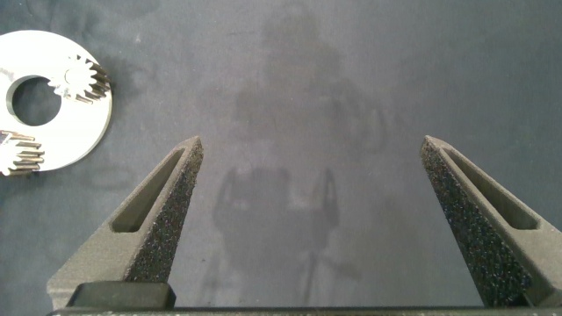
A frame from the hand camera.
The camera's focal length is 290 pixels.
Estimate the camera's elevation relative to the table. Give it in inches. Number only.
11.8
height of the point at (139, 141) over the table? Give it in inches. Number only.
0.0
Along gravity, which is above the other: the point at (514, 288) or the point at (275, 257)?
point at (514, 288)
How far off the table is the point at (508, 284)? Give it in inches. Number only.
9.0
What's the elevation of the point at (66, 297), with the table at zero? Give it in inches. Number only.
9.1
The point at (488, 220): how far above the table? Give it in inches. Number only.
8.8
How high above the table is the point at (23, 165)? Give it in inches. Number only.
0.8
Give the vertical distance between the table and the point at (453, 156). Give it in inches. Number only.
7.8
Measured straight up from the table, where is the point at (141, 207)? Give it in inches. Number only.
8.2
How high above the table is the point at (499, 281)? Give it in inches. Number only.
8.9
